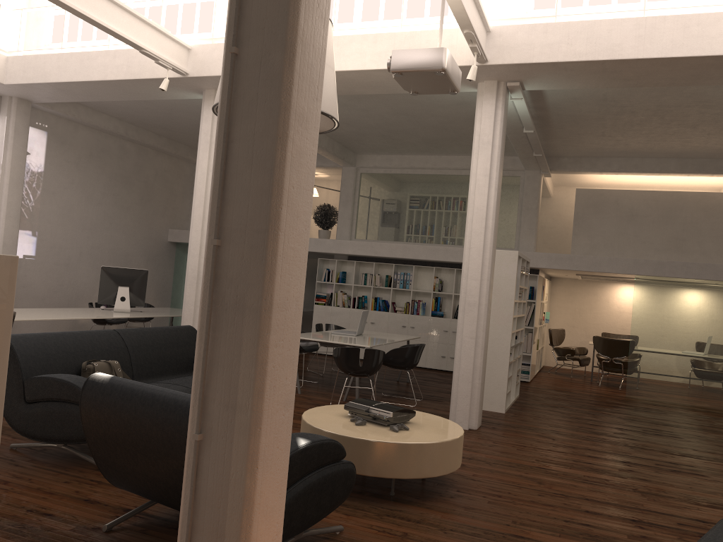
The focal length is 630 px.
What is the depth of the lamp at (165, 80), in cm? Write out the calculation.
Edge pixels: (168, 70), (160, 89)
Real size: about 32.8 cm
Size in pixels = sqrt((168 - 160)^2 + (89 - 70)^2) = 21 px
Distance from the camera = focal length * real size / size in pixels = 630 * 32.8 / 21 = 984.0 cm
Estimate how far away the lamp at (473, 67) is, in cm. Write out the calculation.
Edge pixels: (475, 54), (472, 81)
Real size: about 34.6 cm
Size in pixels = sqrt((475 - 472)^2 + (81 - 54)^2) = 27 px
Distance from the camera = focal length * real size / size in pixels = 630 * 34.6 / 27 = 807.3 cm
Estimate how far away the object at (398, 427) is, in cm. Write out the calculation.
Edge pixels: (390, 429), (408, 426)
Real size: about 17.4 cm
Size in pixels = sqrt((408 - 390)^2 + (429 - 426)^2) = 18 px
Distance from the camera = focal length * real size / size in pixels = 630 * 17.4 / 18 = 609.0 cm
